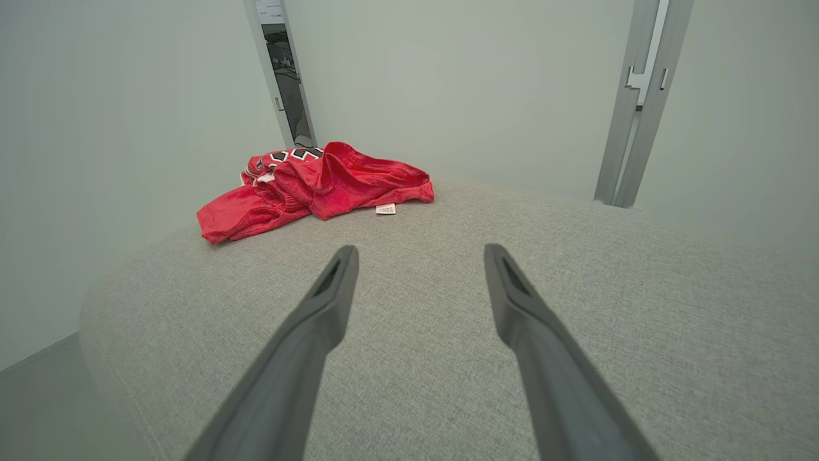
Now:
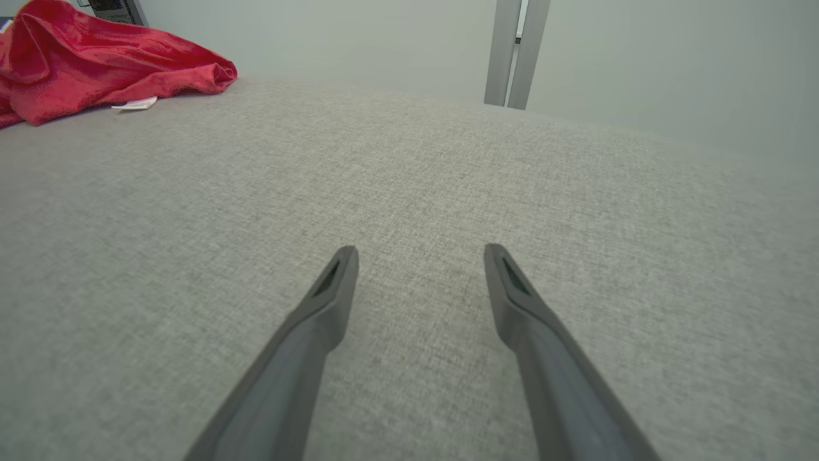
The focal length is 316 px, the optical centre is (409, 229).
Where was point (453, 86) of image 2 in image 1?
[570, 175]
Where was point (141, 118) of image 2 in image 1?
[395, 219]
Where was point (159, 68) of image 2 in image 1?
[399, 186]
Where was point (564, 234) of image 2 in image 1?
[724, 329]
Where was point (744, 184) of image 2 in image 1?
out of view
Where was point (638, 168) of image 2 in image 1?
[766, 282]
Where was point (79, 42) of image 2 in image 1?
[354, 169]
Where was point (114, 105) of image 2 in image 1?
[370, 209]
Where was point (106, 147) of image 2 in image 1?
[392, 244]
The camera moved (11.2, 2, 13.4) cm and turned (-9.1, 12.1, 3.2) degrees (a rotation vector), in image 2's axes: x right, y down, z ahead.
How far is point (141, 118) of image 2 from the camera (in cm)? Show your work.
In image 1: (395, 219)
Lens distortion: too large to triangulate
Depth ~ 24.1 cm
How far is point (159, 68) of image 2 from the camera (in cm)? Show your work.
In image 1: (399, 186)
Lens distortion: too large to triangulate
Depth ~ 26.6 cm
